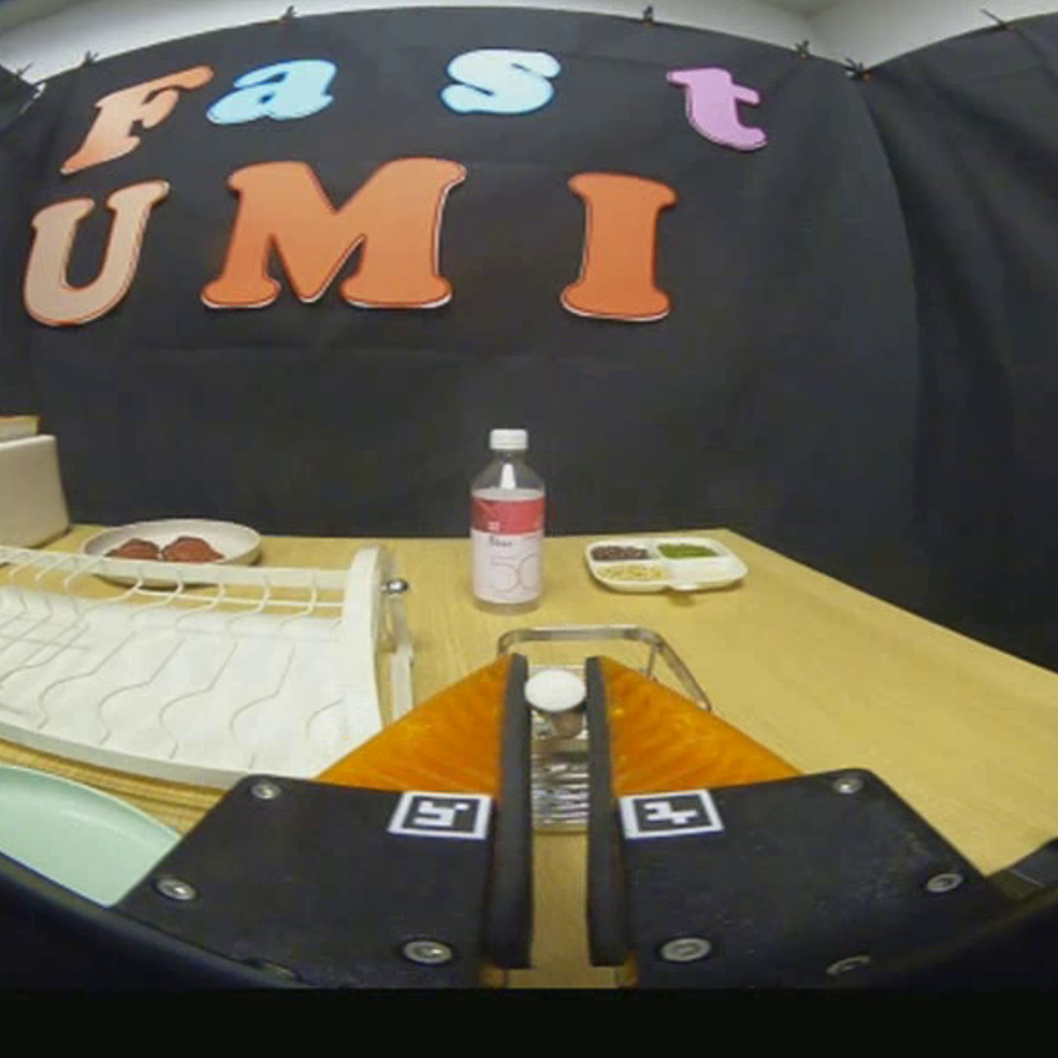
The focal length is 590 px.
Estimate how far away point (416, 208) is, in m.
0.720
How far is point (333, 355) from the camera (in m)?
0.730
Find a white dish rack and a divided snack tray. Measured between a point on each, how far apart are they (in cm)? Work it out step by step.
White dish rack: pixel (125, 662), depth ≈ 30.3 cm
Divided snack tray: pixel (664, 563), depth ≈ 59.6 cm
Gap in the image plane ≈ 40.8 cm
Depth gap = 59.6 - 30.3 = 29.3 cm
Distance = √(gap in the image plane² + depth gap²) = √(40.8² + 29.3²) = 50.2 cm
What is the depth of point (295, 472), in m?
0.740
